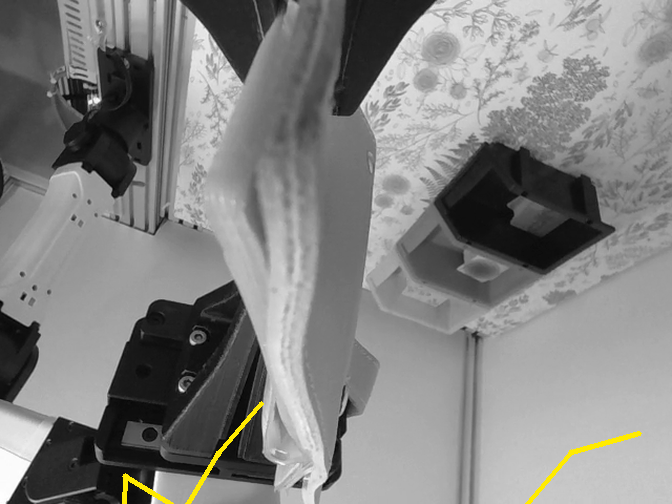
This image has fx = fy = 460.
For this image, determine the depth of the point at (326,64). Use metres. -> 0.069m
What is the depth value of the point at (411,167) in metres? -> 0.634m
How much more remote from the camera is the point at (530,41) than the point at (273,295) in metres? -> 0.395m
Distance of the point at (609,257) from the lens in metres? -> 0.703m
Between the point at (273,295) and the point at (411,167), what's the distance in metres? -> 0.586m
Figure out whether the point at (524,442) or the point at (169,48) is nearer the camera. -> The point at (169,48)
